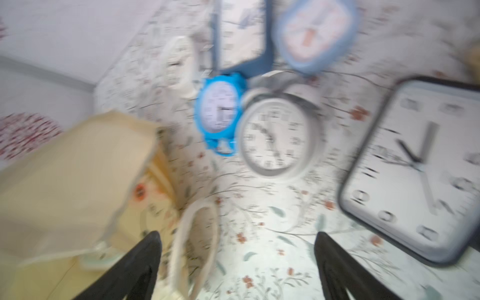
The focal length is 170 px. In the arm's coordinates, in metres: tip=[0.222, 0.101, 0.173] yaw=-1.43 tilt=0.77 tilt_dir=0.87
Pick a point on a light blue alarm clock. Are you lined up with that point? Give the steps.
Light blue alarm clock: pixel (315, 28)
Where the gripper would land if lowered vertically: (305, 194)
Offset right in the picture ≈ 0.023 m
Offset up in the picture ≈ 0.209 m
Picture right, in the arm's axes = (cos(yaw), sin(yaw)) = (cos(-1.43), sin(-1.43)) = (0.140, -0.990)
Picture up, in the arm's axes = (-sin(yaw), cos(yaw)) = (0.990, 0.140)
Move = offset right × picture right + offset up × picture up = 0.023 × (0.140, -0.990) + 0.209 × (0.990, 0.140) = (0.210, 0.006) m
New position = tip + move = (0.222, 0.101) + (0.210, 0.006) = (0.432, 0.107) m
Length of the move = √(0.210² + 0.006²) = 0.210 m
Lined up (within 0.02 m)? 0.210 ≥ 0.02, so no
